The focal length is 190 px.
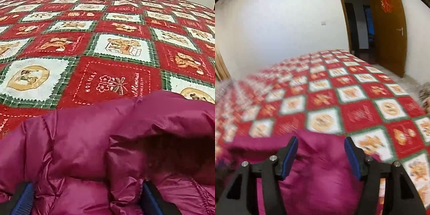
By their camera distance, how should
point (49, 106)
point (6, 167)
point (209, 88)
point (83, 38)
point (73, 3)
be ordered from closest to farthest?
point (6, 167) → point (49, 106) → point (209, 88) → point (83, 38) → point (73, 3)

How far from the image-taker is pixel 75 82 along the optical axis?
18.7 centimetres

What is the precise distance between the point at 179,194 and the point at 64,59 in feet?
0.615

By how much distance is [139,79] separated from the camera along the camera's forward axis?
0.652 feet

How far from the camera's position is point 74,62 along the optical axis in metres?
0.215

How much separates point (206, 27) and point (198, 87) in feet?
1.158

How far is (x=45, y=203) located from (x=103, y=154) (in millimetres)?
41

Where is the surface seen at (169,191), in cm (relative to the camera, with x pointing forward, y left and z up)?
(10.3, -3.9, -4.9)

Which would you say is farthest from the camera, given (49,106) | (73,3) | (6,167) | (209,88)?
(73,3)

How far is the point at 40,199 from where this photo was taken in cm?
9.0

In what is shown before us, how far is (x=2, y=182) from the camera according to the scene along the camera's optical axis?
0.087 metres

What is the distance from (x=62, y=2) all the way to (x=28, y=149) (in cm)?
53.4

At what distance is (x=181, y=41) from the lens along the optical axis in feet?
1.013

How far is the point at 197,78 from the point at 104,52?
0.121 metres

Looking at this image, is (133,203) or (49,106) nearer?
(133,203)

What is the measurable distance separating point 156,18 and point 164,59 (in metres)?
0.225

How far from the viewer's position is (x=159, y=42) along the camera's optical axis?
28.6cm

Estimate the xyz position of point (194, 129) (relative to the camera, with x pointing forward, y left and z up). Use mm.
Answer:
(92, -46, -10)

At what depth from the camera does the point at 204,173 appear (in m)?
0.108

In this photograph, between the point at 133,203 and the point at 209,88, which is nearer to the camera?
the point at 133,203

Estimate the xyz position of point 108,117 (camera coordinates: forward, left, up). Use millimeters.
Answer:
(108, 0, -6)

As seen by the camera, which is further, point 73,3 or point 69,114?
point 73,3

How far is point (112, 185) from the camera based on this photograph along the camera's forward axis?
0.096 meters
